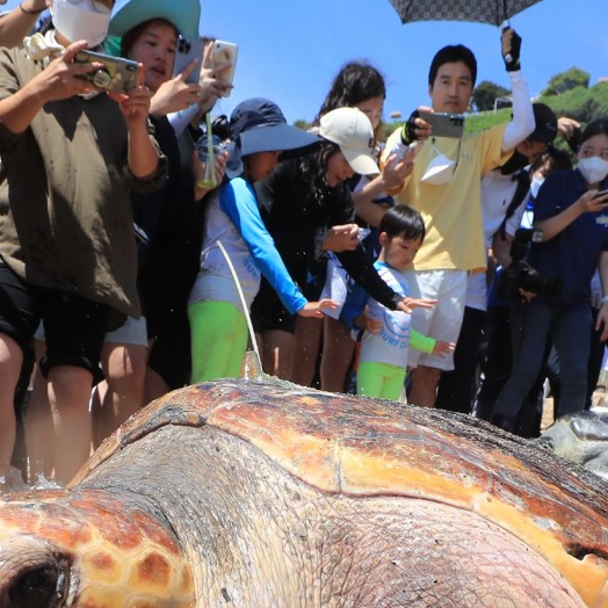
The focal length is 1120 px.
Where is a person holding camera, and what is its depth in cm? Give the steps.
Pixel: (450, 193)
Edges: (422, 404), (467, 48)
Size in the image = √((467 − 422)² + (404 − 48)²) = 359 px
Actual size ≈ 136.1 cm
Depth = focal length × actual size ÷ size in the image = 1120 × 136.1 ÷ 359 = 424.6 cm
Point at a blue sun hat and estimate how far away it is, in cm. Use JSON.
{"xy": [153, 8], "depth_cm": 312.7}
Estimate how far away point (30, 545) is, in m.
1.264
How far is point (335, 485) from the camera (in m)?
1.554
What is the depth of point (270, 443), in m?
1.618
